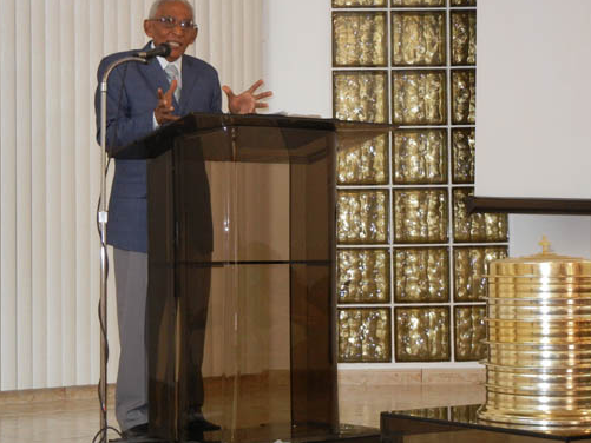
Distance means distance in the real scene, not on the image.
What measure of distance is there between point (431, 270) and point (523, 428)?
13.4 ft

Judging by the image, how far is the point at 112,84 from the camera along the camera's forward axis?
308 centimetres

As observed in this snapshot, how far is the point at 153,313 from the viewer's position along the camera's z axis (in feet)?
9.49

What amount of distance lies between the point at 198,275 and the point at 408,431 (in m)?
1.12

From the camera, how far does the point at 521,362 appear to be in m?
1.54

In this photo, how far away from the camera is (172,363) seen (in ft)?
8.83

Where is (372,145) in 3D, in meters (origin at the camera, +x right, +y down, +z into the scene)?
(0.43, -0.43, 5.53)

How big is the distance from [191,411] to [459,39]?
351 centimetres

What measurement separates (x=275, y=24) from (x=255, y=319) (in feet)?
10.3

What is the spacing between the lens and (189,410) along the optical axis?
8.46ft

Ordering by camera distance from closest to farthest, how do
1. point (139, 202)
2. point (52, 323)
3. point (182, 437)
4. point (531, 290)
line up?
point (531, 290), point (182, 437), point (139, 202), point (52, 323)

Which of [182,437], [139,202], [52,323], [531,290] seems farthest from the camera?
[52,323]

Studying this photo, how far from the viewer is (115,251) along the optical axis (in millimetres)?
3119

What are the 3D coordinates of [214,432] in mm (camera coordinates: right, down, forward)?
(-212, 552, 2560)

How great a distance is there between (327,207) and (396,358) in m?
2.83

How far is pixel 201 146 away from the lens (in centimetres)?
264

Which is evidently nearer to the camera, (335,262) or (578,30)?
(335,262)

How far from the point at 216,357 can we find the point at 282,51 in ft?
10.3

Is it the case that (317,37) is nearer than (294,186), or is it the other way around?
(294,186)

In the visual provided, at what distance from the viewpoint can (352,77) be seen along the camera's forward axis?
17.9 ft

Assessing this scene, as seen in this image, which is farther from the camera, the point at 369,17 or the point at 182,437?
the point at 369,17

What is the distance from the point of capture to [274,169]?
105 inches

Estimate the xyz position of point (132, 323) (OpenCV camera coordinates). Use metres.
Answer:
(-0.50, 0.31, 3.02)
